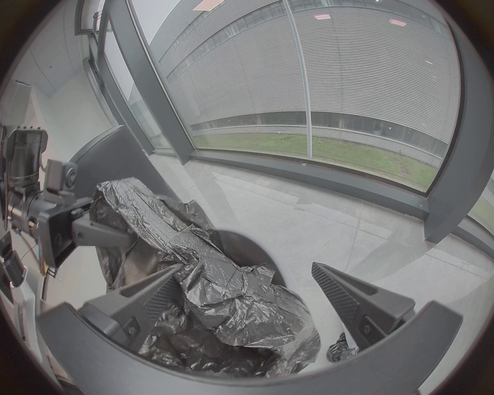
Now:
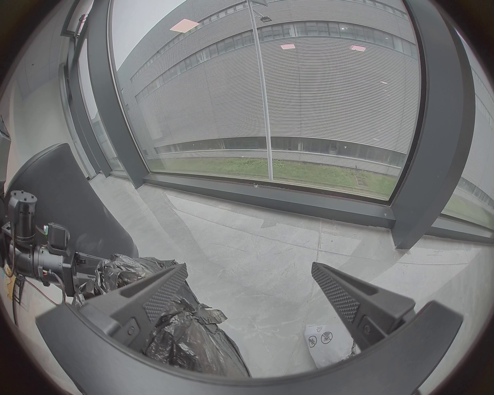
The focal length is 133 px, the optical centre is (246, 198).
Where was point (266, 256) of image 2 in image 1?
[311, 228]
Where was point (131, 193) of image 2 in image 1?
[176, 169]
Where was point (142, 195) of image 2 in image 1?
[189, 170]
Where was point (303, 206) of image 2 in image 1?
[347, 187]
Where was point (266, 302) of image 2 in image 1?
[309, 267]
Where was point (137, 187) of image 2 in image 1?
[183, 164]
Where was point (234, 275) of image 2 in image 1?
[282, 242]
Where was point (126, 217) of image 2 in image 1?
[177, 190]
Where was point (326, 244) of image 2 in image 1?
[365, 224]
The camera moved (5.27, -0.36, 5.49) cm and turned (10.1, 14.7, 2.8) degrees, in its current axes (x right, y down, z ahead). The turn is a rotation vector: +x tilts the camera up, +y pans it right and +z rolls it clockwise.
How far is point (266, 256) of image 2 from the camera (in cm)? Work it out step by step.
In image 1: (311, 228)
Lens distortion: too large to triangulate
Depth by eye ≈ 34.8 cm
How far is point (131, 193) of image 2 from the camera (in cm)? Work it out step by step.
In image 1: (176, 169)
Lens distortion: too large to triangulate
Depth by eye ≈ 81.3 cm
